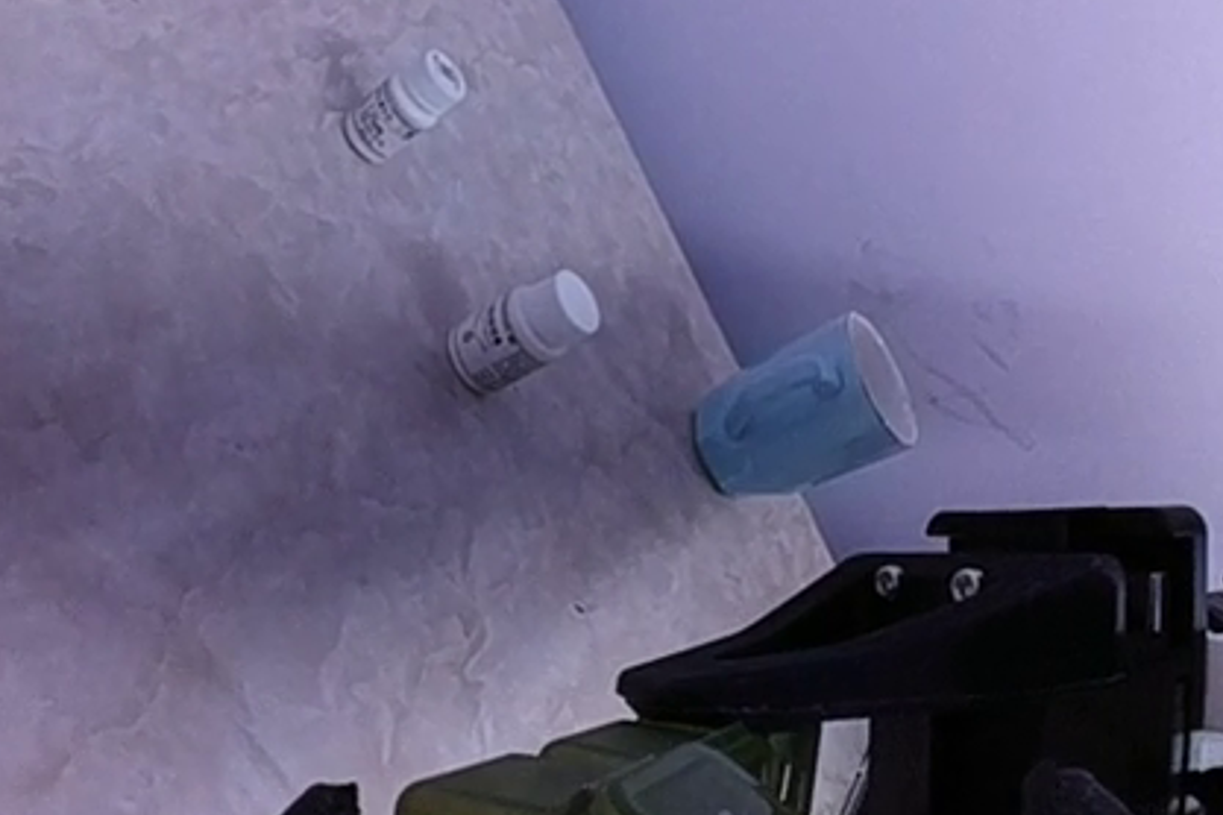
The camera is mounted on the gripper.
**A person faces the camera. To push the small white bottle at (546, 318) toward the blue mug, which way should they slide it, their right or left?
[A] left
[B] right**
[A] left

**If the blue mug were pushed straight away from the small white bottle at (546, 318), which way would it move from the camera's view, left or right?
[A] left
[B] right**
[B] right

